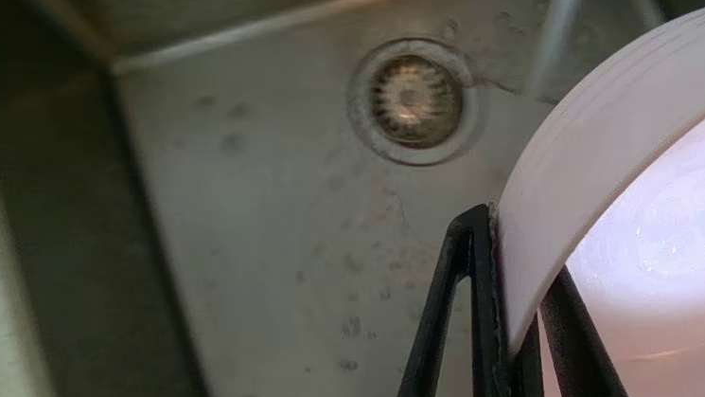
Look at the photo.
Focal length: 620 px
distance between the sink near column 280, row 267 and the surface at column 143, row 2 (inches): 9.0
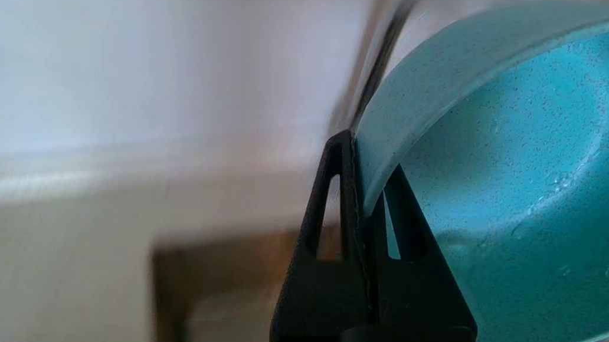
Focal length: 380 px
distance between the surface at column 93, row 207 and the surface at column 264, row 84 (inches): 10.3
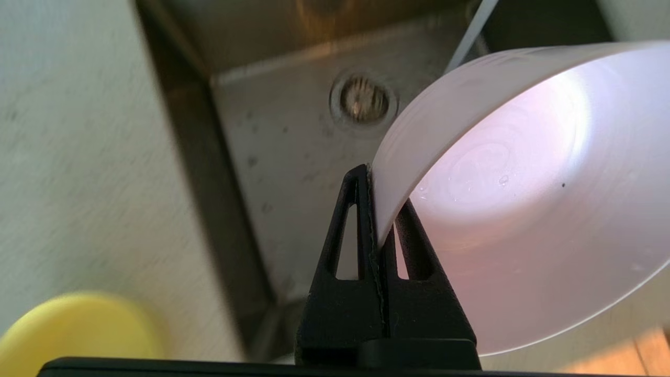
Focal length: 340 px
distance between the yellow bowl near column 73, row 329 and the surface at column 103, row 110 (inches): 8.0
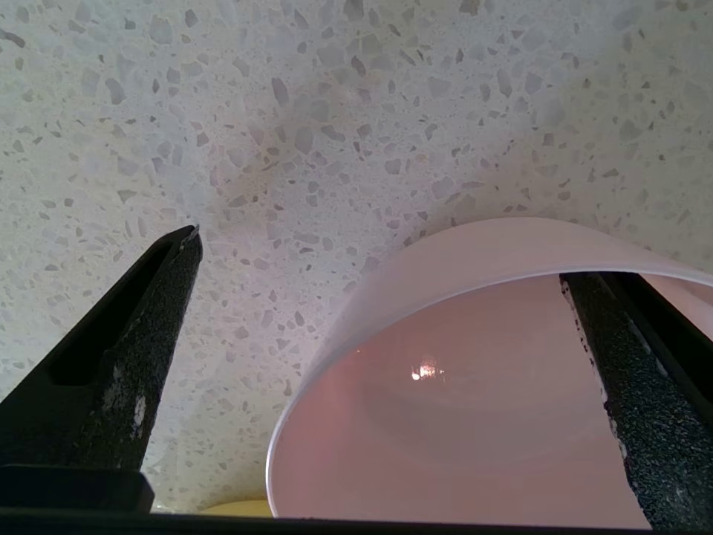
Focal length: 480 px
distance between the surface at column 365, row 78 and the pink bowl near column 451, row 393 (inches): 3.9
